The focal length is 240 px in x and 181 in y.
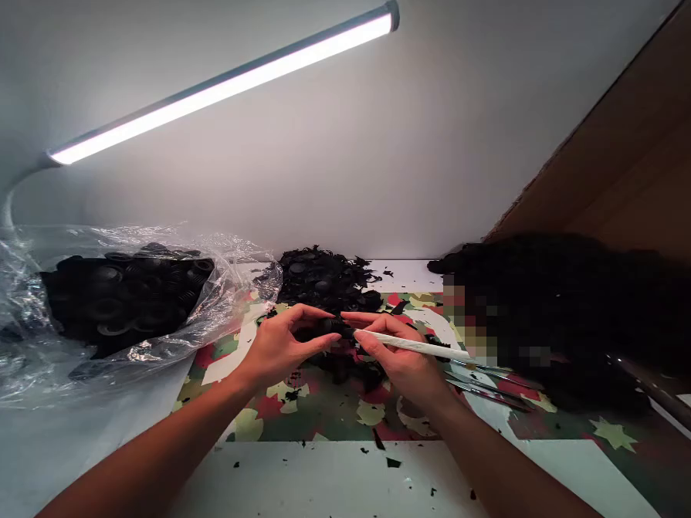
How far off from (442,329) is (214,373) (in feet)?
1.24

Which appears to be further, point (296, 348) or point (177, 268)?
point (177, 268)

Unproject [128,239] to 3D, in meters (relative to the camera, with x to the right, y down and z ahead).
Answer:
(-0.339, -0.040, 0.329)

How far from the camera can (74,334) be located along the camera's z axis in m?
0.28

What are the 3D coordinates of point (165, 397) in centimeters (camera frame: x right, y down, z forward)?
(-24.1, 24.9, 29.7)

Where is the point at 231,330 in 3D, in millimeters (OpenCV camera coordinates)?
(-171, 142, 342)

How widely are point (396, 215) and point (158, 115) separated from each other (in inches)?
20.28

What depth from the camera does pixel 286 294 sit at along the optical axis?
46.9cm

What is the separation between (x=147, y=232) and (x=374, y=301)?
0.44m

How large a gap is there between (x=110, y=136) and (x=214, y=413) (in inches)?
15.59

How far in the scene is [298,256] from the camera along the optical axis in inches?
20.13

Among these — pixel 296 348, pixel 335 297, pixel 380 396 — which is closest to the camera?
pixel 296 348

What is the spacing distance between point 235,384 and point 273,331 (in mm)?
76

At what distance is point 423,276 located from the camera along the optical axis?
1.891ft

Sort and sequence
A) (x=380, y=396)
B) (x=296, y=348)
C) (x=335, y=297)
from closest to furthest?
(x=296, y=348) → (x=380, y=396) → (x=335, y=297)

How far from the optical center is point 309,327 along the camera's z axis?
33.1 centimetres

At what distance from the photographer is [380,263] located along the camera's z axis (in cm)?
59.8

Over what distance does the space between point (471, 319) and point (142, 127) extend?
0.60 metres

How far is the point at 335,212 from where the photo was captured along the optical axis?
602 mm

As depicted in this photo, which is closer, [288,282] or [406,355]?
[406,355]

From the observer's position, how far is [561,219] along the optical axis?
52.5 cm

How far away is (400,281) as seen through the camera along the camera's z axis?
21.83 inches

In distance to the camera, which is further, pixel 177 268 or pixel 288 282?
pixel 288 282
